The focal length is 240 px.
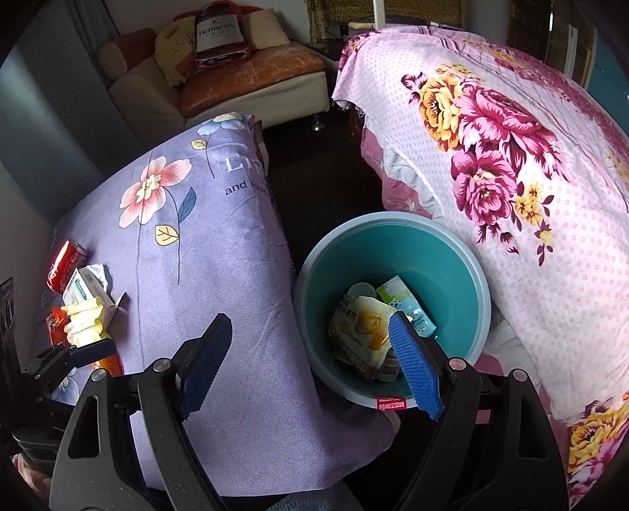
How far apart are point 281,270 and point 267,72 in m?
0.931

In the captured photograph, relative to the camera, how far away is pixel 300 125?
1.158 metres

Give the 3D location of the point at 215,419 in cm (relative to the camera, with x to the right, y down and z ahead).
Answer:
(-8.6, 15.0, 16.8)

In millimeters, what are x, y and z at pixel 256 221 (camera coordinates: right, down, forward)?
(-61, -36, 267)

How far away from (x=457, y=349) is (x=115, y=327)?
44.3 centimetres

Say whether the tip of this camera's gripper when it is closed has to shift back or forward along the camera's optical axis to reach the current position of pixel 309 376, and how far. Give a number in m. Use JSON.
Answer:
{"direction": "forward", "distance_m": 0.065}

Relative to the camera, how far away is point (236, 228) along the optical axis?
261 millimetres

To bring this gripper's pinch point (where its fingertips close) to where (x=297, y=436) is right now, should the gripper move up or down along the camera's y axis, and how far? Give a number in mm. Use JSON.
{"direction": "down", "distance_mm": 112}

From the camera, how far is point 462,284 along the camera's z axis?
27.7 centimetres

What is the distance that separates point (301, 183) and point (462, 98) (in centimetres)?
81.8

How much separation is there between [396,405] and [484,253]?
0.804ft

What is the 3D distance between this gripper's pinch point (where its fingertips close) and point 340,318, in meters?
0.254

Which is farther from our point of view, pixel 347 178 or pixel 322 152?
pixel 322 152

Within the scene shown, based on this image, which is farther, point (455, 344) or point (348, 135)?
point (348, 135)

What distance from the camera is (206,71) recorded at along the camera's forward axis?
85.1cm

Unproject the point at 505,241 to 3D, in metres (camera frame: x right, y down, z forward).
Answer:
(0.270, -0.017, 0.255)

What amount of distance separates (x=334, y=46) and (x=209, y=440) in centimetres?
186.5

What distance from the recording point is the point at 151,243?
27.7 centimetres

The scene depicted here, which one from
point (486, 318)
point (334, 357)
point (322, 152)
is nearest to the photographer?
point (486, 318)

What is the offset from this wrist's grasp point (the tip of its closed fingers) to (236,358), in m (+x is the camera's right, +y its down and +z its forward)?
(-0.067, 0.057, 0.064)

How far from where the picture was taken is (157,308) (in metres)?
0.230

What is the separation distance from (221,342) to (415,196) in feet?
1.741

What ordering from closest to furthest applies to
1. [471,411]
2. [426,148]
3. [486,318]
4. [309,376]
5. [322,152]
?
1. [471,411]
2. [309,376]
3. [486,318]
4. [426,148]
5. [322,152]

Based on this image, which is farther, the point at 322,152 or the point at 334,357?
the point at 322,152

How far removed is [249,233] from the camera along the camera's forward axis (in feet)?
0.838

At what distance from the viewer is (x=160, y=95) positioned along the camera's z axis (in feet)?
2.199

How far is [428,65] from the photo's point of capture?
0.959 feet
